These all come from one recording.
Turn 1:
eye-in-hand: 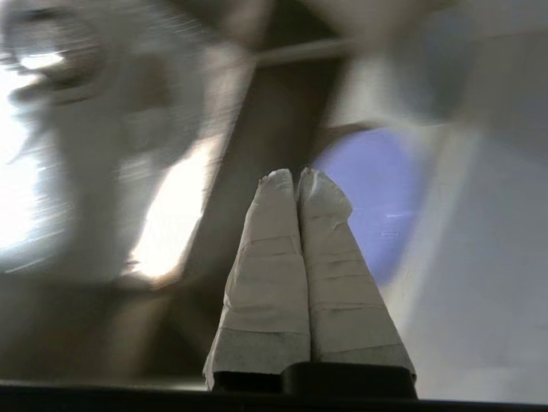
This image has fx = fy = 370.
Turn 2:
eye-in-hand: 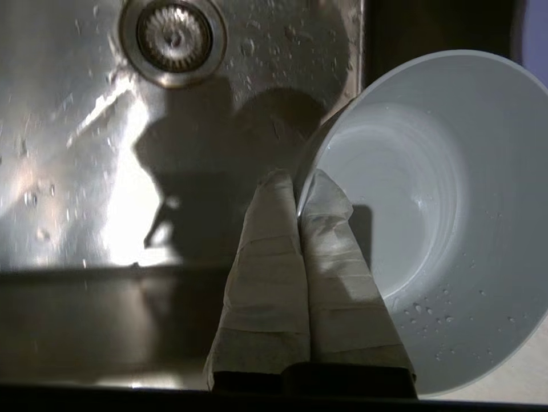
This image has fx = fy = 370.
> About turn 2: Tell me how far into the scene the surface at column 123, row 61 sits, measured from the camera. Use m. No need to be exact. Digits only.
0.40
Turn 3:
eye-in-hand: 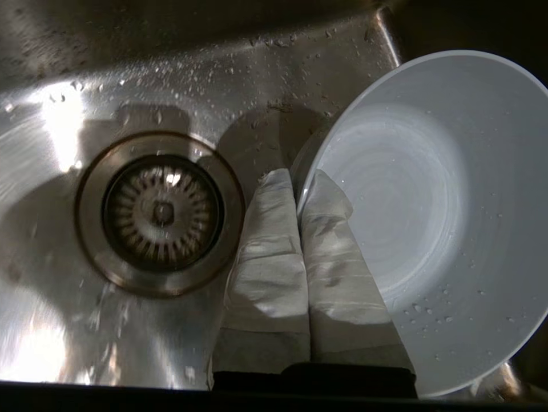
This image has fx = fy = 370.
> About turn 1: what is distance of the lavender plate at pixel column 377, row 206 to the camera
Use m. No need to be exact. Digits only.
0.45
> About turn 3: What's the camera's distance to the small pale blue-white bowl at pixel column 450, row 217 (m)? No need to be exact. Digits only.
0.20
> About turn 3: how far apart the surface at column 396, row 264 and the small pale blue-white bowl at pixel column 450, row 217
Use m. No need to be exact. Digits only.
0.04
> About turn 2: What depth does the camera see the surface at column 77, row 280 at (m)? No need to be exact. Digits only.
0.39
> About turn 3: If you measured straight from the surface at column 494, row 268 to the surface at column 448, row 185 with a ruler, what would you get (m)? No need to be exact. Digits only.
0.05
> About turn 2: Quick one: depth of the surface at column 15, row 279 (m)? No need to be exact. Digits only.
0.37
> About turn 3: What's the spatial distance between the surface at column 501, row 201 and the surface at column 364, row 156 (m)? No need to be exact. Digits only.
0.07
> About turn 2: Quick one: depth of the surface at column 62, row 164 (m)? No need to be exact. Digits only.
0.39
